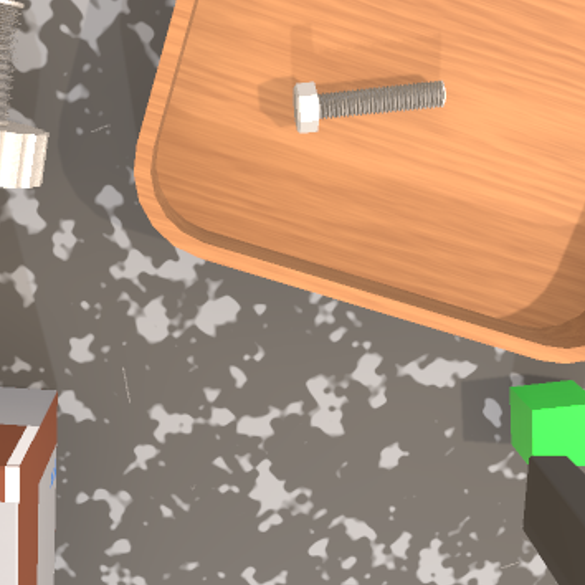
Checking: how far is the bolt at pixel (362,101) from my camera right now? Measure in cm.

25.4

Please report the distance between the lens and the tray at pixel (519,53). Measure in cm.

26.4

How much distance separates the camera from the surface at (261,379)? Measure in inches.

11.2

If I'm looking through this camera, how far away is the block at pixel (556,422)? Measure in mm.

275

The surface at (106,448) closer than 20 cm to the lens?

No.

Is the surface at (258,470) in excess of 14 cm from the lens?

Yes.

